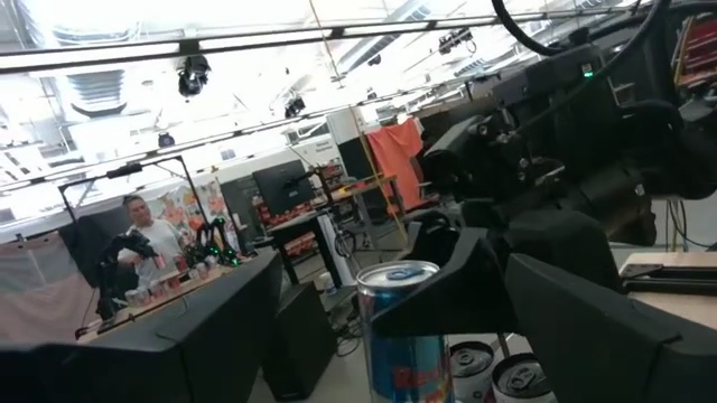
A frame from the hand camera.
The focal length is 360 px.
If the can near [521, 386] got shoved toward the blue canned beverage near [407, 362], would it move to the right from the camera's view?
no
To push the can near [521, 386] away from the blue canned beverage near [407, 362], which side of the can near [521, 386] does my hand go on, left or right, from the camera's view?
left
